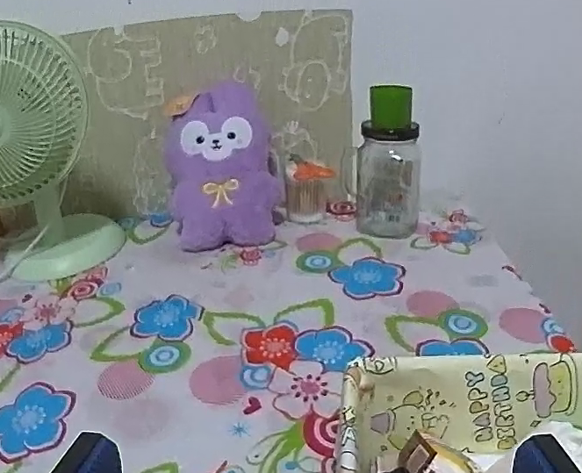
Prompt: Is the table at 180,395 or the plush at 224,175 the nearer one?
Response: The table.

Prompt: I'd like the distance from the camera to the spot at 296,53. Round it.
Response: 73 centimetres.

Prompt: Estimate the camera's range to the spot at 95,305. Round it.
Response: 58 centimetres.

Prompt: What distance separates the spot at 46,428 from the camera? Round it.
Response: 40 centimetres.

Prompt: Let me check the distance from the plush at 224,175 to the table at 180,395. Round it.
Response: 31 centimetres.

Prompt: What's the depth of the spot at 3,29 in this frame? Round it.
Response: 49 centimetres.

